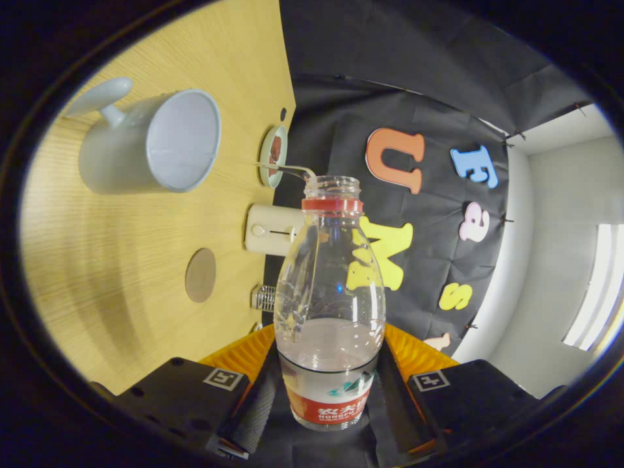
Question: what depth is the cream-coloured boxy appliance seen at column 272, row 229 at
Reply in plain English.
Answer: I'd estimate 500 mm.

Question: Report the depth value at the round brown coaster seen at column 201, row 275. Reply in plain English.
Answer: Its depth is about 357 mm.

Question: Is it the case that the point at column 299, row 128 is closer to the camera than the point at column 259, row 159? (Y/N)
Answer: N

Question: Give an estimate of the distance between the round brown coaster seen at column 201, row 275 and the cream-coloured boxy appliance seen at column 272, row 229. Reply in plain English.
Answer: Looks like 209 mm.

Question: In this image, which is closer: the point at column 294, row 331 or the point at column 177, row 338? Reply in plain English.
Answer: Pretty sure it's the point at column 294, row 331.

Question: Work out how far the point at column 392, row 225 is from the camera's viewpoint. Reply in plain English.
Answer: The camera is 908 mm from the point at column 392, row 225.

